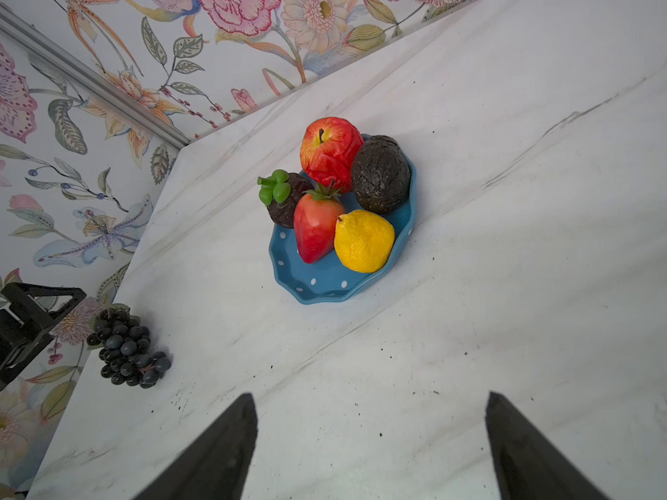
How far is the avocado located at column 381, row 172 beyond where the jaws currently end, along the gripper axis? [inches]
Approximately 7.9 in.

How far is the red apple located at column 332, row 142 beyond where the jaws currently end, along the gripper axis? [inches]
Approximately 9.8 in.

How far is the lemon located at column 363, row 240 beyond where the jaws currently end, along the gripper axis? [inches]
Approximately 6.7 in.

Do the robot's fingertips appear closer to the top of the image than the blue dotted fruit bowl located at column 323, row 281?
No.

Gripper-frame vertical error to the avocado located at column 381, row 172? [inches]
1.1 in up.

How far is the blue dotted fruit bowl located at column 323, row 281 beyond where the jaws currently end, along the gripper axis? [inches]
Approximately 8.2 in.

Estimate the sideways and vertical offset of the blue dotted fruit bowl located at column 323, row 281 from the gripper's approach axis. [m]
0.053 m to the left; 0.084 m down.

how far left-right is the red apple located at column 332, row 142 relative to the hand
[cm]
4.1 cm to the left.

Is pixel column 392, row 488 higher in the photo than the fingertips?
No.

